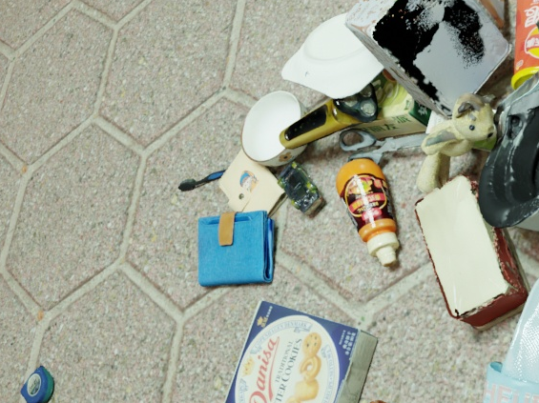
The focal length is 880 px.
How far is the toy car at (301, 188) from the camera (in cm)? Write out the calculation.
Endpoints: (284, 166), (316, 210)
True size ≈ 7.9 cm
Size in pixels = √((316 − 284)² + (210 − 166)²) = 54 px
Depth = focal length × true size ÷ size in pixels = 880 × 7.9 ÷ 54 = 128.7 cm
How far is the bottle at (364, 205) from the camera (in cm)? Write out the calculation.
Endpoints: (347, 162), (397, 260)
True size ≈ 14.5 cm
Size in pixels = √((397 − 347)² + (260 − 162)²) = 110 px
Depth = focal length × true size ÷ size in pixels = 880 × 14.5 ÷ 110 = 116.0 cm
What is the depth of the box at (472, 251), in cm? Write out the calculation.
Endpoints: (447, 181), (495, 321)
True size ≈ 17.5 cm
Size in pixels = √((495 − 447)² + (321 − 181)²) = 148 px
Depth = focal length × true size ÷ size in pixels = 880 × 17.5 ÷ 148 = 104.1 cm
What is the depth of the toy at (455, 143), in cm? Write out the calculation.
Endpoints: (416, 180), (494, 120)
True size ≈ 11.8 cm
Size in pixels = √((494 − 416)² + (180 − 120)²) = 98 px
Depth = focal length × true size ÷ size in pixels = 880 × 11.8 ÷ 98 = 106.0 cm
